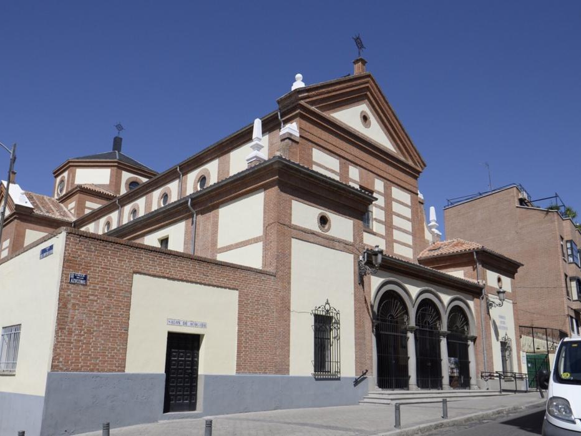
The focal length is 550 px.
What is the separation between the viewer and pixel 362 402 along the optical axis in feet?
58.1

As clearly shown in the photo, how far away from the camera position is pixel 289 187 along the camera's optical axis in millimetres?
17047

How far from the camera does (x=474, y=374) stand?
24328mm

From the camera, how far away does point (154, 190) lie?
94.1ft

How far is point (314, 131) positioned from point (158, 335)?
11.8 m

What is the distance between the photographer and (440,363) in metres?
22.5

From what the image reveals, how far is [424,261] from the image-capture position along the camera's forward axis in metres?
27.3

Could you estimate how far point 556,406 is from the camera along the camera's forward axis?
716cm

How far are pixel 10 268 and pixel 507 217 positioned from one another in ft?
119

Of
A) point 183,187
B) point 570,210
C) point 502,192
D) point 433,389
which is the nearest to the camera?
point 433,389

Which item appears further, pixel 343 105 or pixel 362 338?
pixel 343 105

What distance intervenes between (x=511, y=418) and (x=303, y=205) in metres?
8.24

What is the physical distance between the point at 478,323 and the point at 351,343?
10.1m

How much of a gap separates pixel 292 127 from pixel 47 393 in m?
13.4

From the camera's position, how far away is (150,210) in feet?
94.3

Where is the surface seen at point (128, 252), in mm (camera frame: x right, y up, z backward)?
(-3793, -809, -12576)

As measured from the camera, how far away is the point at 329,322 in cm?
1746

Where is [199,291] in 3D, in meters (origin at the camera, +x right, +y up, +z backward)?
(-2.36, -1.89, -14.01)

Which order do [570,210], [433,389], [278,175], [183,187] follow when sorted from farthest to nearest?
[570,210], [183,187], [433,389], [278,175]

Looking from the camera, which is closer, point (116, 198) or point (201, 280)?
point (201, 280)

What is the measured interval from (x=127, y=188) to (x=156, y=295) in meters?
27.9

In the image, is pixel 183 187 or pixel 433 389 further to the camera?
pixel 183 187

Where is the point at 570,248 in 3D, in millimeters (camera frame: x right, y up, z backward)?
(19655, -2132, -39871)
